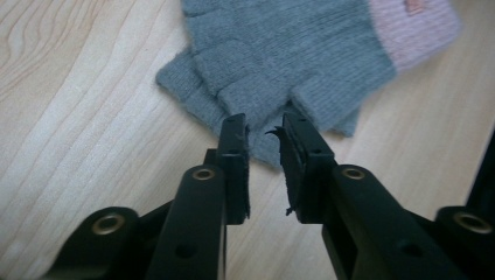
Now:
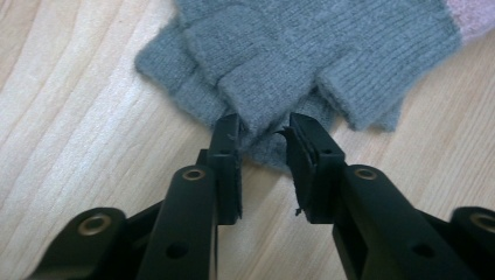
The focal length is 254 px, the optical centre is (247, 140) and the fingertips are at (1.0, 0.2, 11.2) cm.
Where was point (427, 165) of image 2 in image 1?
[381, 166]
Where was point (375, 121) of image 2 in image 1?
[335, 126]
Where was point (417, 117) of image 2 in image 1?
[372, 128]
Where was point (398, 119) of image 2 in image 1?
[356, 128]
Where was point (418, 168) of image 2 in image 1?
[374, 168]
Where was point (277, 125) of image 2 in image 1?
[262, 127]
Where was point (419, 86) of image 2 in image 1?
[373, 104]
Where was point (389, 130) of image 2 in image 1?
[348, 135]
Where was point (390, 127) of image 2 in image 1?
[349, 134]
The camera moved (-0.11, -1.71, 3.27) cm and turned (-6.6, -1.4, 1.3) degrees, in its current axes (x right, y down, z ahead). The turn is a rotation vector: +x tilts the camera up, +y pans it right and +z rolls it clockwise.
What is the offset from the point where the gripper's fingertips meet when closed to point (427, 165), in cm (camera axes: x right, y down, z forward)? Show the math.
In image 1: (381, 166)
Lens distortion: small
Without the rotation = (381, 166) rotated by (6.6, 1.4, -1.3) degrees = (389, 134)
Parallax in x = 389 − 427 = -38 px
Pixels from centre = 389 − 247 = 142 px
Depth = (focal length × move right − pixels from centre × move ahead) / parallax = (254 × (-0.11) − 142 × 3.27) / (-38) = (-27.94 − 464.34) / (-38) = -492.28 / (-38) = 13.0 cm
Right of the camera = (x − centre x) × depth / focal length = (427 − 247) × 13.0 / 254 = 9.2 cm
Down from the camera = (y − centre y) × depth / focal length = (165 − 140) × 13.0 / 254 = 1.3 cm
From the fingertips = (right, down, depth) − fingertips = (9.2, 1.3, 13.0) − (1.0, 0.2, 11.2) = (8.2, 1.1, 1.8) cm
Between the fingers? no
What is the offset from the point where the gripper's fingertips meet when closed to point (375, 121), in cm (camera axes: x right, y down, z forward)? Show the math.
In image 1: (335, 126)
Lens distortion: small
Without the rotation = (335, 126) rotated by (6.6, 1.4, -1.3) degrees = (343, 94)
Parallax in x = 343 − 375 = -32 px
Pixels from centre = 343 − 247 = 96 px
Depth = (focal length × move right − pixels from centre × move ahead) / parallax = (254 × (-0.11) − 96 × 3.27) / (-32) = (-27.94 − 313.92) / (-32) = -341.86 / (-32) = 10.7 cm
Right of the camera = (x − centre x) × depth / focal length = (375 − 247) × 10.7 / 254 = 5.4 cm
Down from the camera = (y − centre y) × depth / focal length = (121 − 140) × 10.7 / 254 = -0.8 cm
From the fingertips = (right, down, depth) − fingertips = (5.4, -0.8, 10.7) − (1.0, 0.2, 11.2) = (4.4, -1.0, -0.5) cm
Between the fingers? maybe
